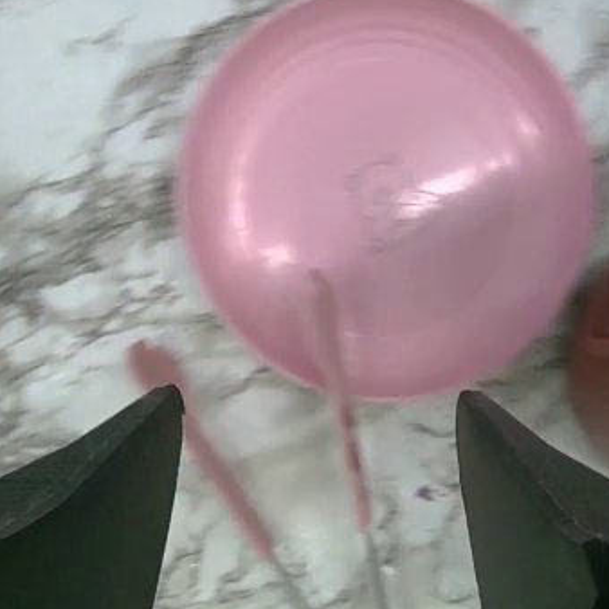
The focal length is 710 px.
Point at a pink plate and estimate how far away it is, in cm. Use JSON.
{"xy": [386, 141], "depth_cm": 35.7}
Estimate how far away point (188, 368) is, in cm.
36.4
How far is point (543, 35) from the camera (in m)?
0.36
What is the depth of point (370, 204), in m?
0.36
